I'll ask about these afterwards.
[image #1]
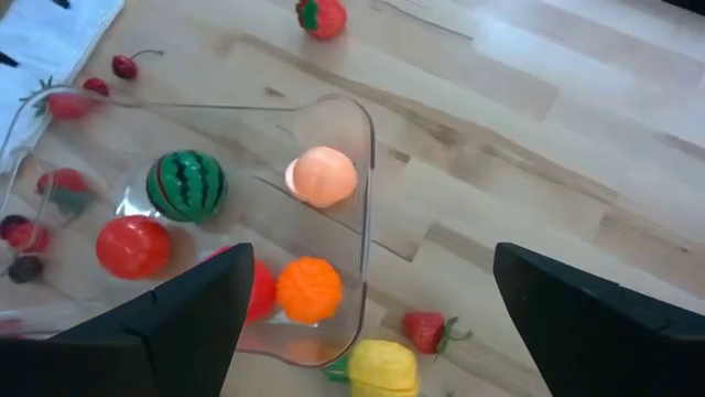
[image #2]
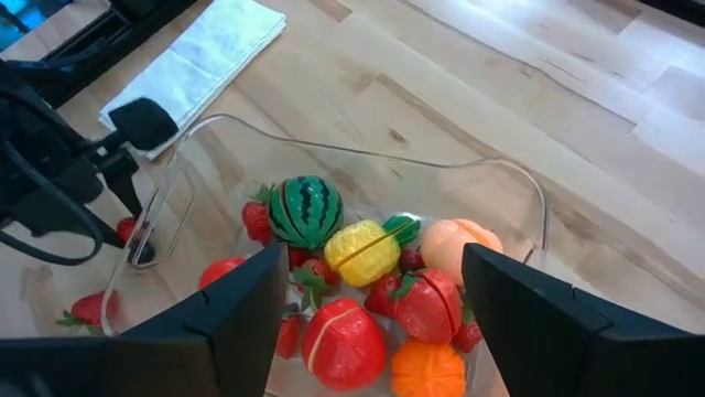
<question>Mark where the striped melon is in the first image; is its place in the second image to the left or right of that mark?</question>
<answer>Right</answer>
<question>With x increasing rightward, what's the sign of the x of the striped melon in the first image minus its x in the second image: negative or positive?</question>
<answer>Negative</answer>
